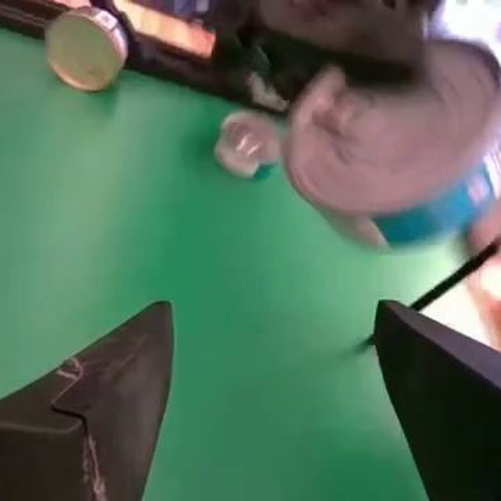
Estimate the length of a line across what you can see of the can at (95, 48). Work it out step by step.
Actual size ~ 8.8 cm
Endpoints: (46, 48), (127, 48)
Size in the image = 127 - 46 = 81 px
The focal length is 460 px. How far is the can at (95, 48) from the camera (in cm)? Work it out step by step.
Distance = focal length * actual size / size in the image = 460 * 8.8 / 81 = 50.0 cm
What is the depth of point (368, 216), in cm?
16.5
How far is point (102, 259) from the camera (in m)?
0.40
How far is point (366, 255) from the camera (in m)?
0.55
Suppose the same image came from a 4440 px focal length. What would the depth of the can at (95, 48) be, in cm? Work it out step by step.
Distance = focal length * actual size / size in the image = 4440 * 8.8 / 81 = 482.4 cm
